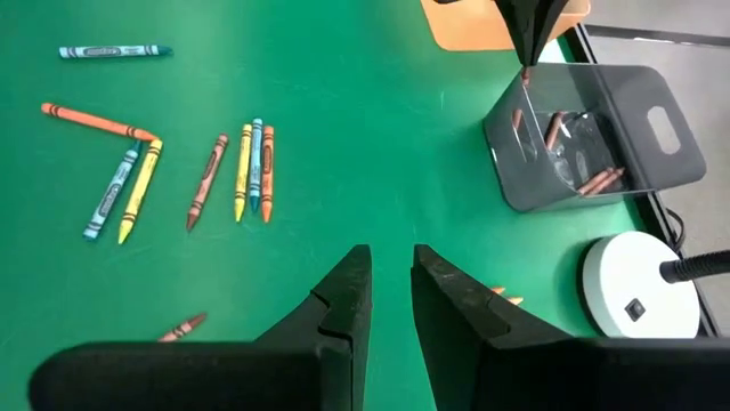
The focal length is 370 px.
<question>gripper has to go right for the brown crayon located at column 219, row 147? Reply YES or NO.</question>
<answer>NO.</answer>
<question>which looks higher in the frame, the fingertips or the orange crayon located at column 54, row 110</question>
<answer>The orange crayon located at column 54, row 110.</answer>
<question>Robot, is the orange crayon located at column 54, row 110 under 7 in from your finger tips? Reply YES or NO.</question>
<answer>NO.</answer>
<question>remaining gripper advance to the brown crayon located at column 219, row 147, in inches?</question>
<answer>Around 9.1 in.</answer>
